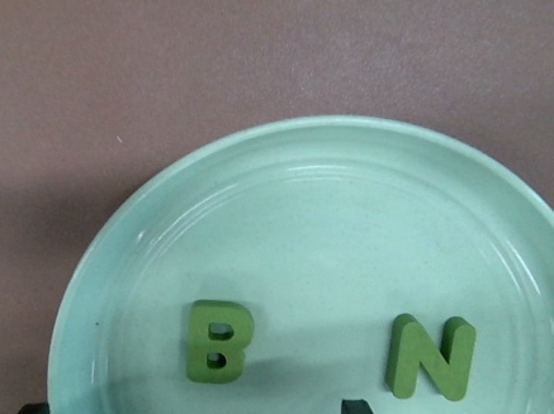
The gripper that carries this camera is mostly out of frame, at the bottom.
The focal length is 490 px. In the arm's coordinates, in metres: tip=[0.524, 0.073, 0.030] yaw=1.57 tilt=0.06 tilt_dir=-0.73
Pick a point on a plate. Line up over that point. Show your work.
Plate: at (334, 225)
Spot straight below the gripper: (201, 378)
Gap right in the image ≈ 0.050 m
Gap up in the image ≈ 0.057 m
Image right, in the arm's axes = (cos(yaw), sin(yaw)) = (cos(1.57), sin(1.57)) = (0.001, 1.000)
Image up, in the arm's axes = (-sin(yaw), cos(yaw)) = (-1.000, 0.001)
Move = gap right · image right + gap up · image up = 0.050 · (0.001, 1.000) + 0.057 · (-1.000, 0.001) = (-0.057, 0.050) m
Target = tip + move = (0.524, 0.073) + (-0.057, 0.050) = (0.467, 0.123) m
Distance to move = √((-0.057)² + 0.050²) = 0.076 m
Lined up already (within 0.02 m)? 0.076 ≥ 0.02, so no
